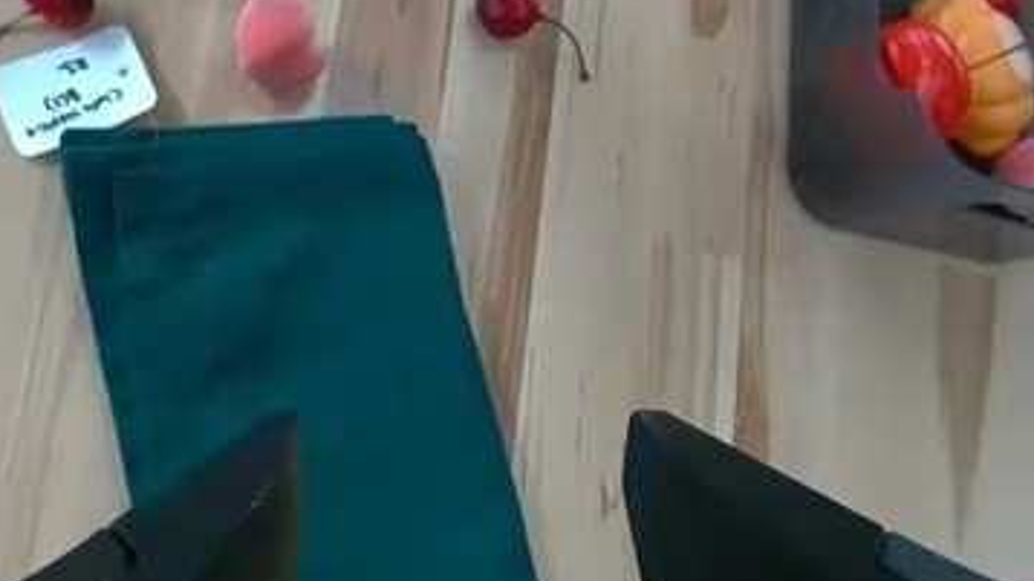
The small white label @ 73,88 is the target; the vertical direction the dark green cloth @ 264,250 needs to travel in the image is up.
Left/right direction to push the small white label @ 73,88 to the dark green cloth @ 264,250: right.
